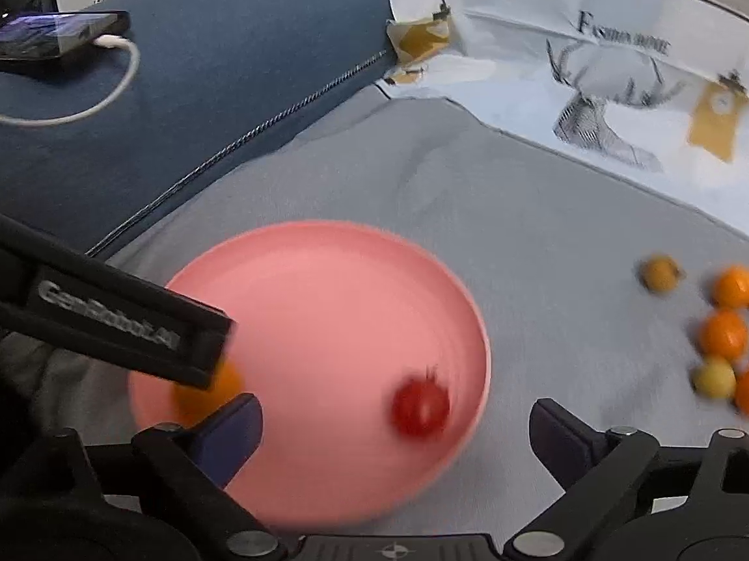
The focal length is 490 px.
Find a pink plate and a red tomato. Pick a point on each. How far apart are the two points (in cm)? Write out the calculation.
Pink plate: pixel (341, 312), depth ≈ 29.6 cm
Red tomato: pixel (421, 400), depth ≈ 23.8 cm
Offset across the image ≈ 6.1 cm
Depth offset = 29.6 - 23.8 = 5.8 cm
Total distance = √(offset across the image² + depth offset²) = √(6.1² + 5.8²) = 8.4 cm
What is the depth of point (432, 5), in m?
0.49
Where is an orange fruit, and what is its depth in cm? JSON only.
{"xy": [725, 333], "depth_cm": 27.6}
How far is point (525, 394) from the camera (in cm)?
27.0
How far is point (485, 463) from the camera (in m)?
0.24
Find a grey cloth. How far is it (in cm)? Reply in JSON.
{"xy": [548, 238], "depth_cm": 36.5}
